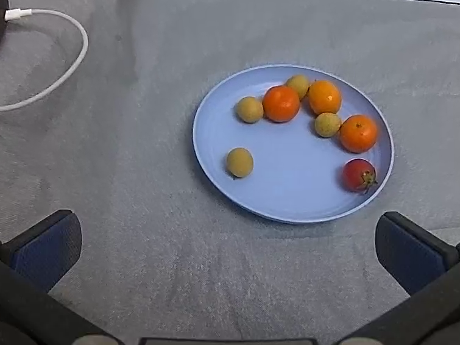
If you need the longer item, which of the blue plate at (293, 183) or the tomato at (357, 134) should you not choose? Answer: The tomato
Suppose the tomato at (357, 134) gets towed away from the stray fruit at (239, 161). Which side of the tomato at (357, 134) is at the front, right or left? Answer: Right
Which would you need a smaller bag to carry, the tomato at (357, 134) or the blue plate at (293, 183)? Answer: The tomato
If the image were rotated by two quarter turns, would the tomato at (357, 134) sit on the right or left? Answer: Left
